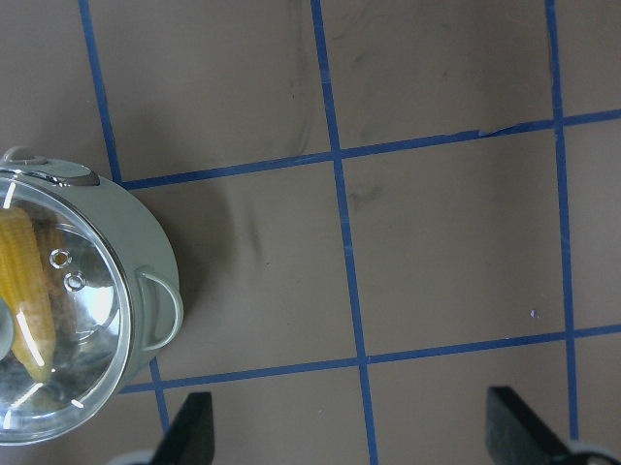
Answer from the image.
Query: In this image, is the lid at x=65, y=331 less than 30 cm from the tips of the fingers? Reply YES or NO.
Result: NO
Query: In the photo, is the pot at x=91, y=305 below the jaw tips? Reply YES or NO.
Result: NO
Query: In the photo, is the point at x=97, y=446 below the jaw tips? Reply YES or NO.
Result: YES
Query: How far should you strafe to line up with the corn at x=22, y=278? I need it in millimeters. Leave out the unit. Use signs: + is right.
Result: -291
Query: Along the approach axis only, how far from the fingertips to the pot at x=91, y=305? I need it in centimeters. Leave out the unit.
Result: 30.8
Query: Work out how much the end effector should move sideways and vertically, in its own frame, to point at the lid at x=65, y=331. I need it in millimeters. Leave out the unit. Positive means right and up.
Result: (-268, -72)
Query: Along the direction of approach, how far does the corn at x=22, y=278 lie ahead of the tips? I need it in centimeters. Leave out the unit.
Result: 27.0
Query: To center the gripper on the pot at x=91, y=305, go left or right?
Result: left
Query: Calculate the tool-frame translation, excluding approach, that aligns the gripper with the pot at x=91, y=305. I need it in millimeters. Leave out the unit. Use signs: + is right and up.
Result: (-245, -47)
